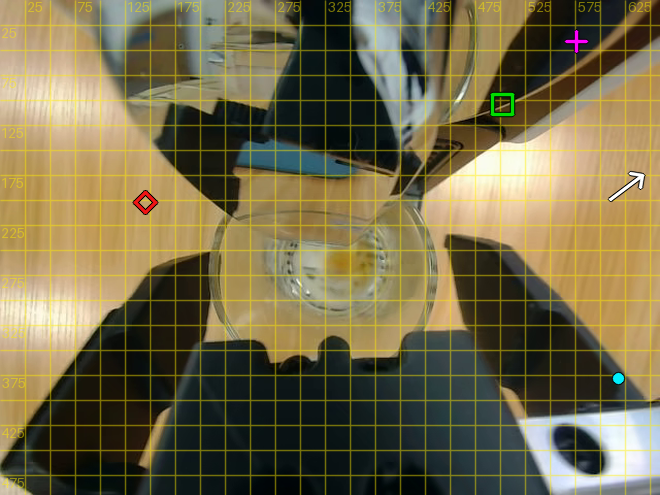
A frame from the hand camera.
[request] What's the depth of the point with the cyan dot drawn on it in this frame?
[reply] Approximately 5.8 cm
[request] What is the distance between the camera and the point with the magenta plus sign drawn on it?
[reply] Approximately 4.6 cm
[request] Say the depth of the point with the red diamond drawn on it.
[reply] Approximately 20.8 cm
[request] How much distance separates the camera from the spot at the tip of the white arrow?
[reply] Approximately 18.5 cm
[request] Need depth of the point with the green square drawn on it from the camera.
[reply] Approximately 6.2 cm
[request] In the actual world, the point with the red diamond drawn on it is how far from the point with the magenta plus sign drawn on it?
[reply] Approximately 23.3 cm
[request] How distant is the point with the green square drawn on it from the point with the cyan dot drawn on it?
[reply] Approximately 5.8 cm
